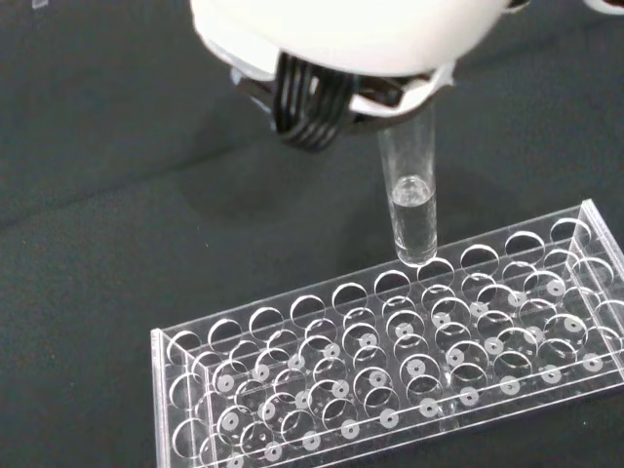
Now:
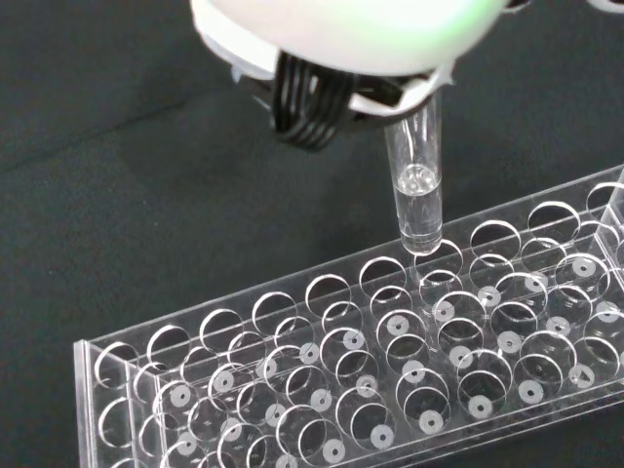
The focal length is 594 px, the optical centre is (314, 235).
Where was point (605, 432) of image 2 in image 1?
[569, 418]
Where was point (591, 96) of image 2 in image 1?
[566, 151]
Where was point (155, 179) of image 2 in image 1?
[207, 209]
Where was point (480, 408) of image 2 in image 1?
[469, 397]
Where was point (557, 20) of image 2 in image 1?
[541, 90]
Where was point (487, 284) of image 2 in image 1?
[477, 299]
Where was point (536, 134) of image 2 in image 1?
[521, 181]
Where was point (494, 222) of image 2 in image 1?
[479, 247]
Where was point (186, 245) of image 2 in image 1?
[232, 263]
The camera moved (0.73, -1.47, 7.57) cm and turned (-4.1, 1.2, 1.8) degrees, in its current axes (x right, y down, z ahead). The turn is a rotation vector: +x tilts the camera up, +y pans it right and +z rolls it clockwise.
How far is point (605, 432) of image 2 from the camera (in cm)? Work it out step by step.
Match in image 1: (569, 418)
Lens distortion: small
Without the rotation = (569, 418) rotated by (4.1, -1.2, -1.8) degrees = (555, 363)
Disparity in y = 363 - 432 = -69 px
Pixels from centre = 363 - 235 = 128 px
Depth = (focal length * move down - pixels from centre * move ahead) / disparity = (594 * (-1.47) - 128 * 7.57) / (-69) = (-873.18 - 968.96) / (-69) = -1842.14 / (-69) = 26.7 cm
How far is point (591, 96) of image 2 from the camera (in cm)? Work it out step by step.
Match in image 1: (566, 151)
Lens distortion: small
Without the rotation = (566, 151) rotated by (4.1, -1.2, -1.8) degrees = (551, 100)
Disparity in x = 551 - 591 = -40 px
Pixels from centre = 551 - 314 = 237 px
Depth = (focal length * move right - pixels from centre * move ahead) / disparity = (594 * 0.73 - 237 * 7.57) / (-40) = (433.62 - 1794.09) / (-40) = -1360.47 / (-40) = 34.0 cm
